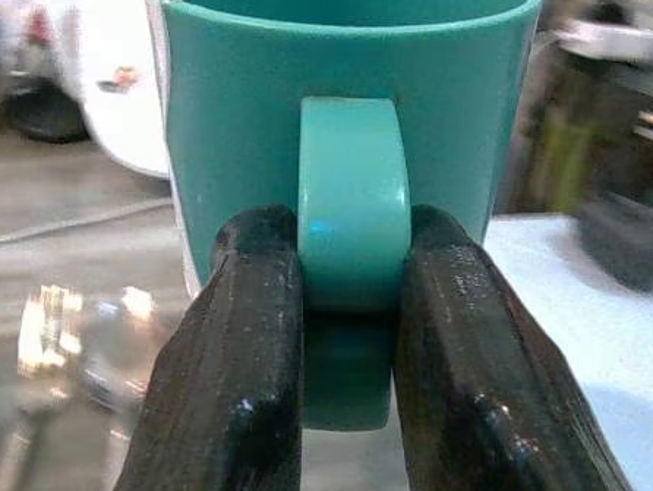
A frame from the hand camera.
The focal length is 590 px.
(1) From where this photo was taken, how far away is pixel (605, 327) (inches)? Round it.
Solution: about 13 inches
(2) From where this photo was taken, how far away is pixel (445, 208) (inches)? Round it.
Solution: about 5 inches
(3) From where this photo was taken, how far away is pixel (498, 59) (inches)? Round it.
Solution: about 4 inches
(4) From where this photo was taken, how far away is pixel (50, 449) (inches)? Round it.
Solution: about 9 inches
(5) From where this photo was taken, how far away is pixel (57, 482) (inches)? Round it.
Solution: about 9 inches
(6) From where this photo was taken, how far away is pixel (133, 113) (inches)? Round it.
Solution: about 19 inches
